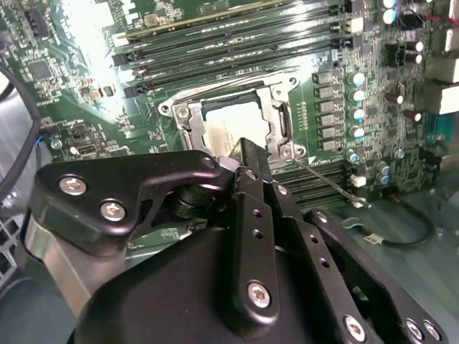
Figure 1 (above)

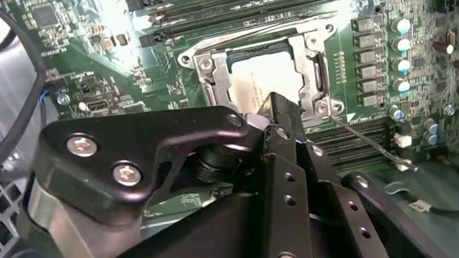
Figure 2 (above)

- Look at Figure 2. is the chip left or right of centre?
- left
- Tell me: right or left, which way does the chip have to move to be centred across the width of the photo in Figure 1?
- right
